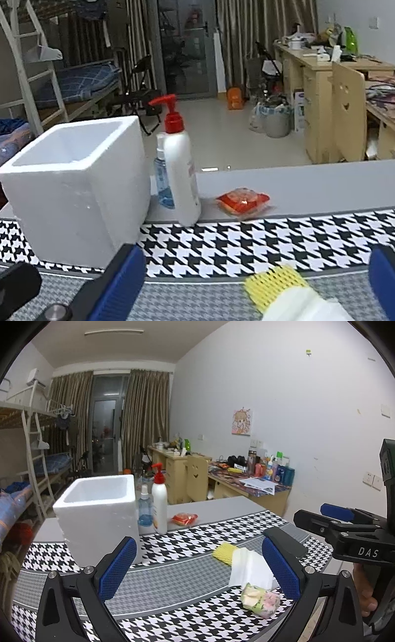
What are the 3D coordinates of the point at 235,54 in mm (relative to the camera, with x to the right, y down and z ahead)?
(438, -1299, 3644)

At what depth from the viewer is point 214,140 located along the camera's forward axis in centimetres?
277.1

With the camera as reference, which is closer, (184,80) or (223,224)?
(223,224)

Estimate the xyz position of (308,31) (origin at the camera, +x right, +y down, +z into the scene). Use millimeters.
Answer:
(1316, -1604, 3404)

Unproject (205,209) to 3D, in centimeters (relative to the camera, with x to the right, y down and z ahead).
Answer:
(1.2, 8.2, 51.6)

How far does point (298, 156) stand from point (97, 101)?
224.0 cm

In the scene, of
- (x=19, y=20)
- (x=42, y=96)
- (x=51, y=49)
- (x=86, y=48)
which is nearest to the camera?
(x=51, y=49)

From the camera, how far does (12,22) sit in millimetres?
1674

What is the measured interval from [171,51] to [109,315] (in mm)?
4141

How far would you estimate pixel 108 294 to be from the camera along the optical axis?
0.088m

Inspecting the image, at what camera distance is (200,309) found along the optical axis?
33.2 centimetres

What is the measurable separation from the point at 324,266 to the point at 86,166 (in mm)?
315

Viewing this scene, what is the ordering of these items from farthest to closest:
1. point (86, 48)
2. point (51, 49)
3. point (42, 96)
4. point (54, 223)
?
point (86, 48) > point (42, 96) > point (51, 49) > point (54, 223)

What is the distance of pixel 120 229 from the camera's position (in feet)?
1.347

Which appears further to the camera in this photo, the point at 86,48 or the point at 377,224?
the point at 86,48

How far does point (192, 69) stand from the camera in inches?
157.60

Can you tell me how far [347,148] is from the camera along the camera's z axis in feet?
3.961

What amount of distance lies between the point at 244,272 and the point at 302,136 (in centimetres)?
241.2

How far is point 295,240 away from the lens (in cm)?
41.0

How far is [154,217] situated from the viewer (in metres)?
0.514

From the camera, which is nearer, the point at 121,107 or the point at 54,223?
the point at 54,223

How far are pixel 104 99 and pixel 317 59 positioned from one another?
8.118ft

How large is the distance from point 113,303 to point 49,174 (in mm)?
305
